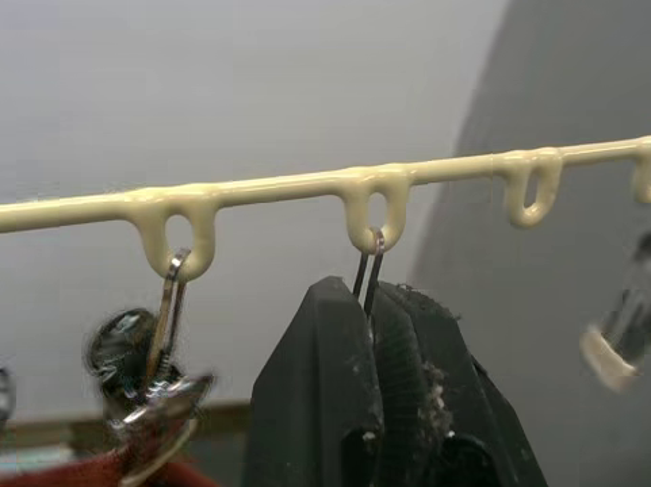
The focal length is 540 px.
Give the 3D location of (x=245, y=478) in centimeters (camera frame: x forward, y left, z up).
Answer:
(6.0, 0.9, -2.7)

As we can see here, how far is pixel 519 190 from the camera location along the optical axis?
0.13 m

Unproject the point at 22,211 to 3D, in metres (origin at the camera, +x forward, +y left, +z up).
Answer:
(0.096, 0.056, 0.006)

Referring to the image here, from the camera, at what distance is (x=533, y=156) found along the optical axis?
0.426 ft

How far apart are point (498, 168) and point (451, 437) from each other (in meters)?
0.08

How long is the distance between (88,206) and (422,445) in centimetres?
7.3

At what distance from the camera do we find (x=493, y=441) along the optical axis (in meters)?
0.06

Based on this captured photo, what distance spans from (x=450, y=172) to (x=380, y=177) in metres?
0.02

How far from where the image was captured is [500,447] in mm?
63

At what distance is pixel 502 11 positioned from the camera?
2.651 feet

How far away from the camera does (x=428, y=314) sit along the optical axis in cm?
8.2

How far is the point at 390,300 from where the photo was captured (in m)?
0.09

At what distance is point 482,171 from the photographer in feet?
0.41

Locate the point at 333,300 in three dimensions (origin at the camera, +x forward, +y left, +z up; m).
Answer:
(0.084, -0.001, -0.009)

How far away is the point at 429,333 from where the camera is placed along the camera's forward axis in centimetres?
7.7
